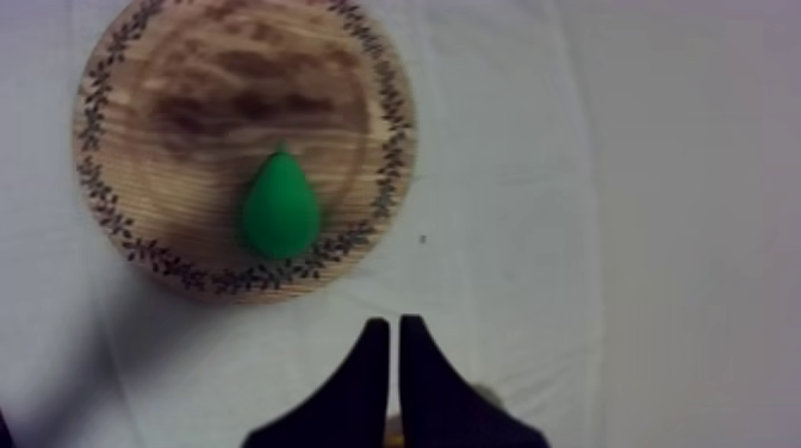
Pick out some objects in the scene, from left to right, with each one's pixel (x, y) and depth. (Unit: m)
1. round wooden plate: [180, 104], 0.336 m
2. green pear-shaped object: [281, 212], 0.325 m
3. white cloth: [492, 241], 0.467 m

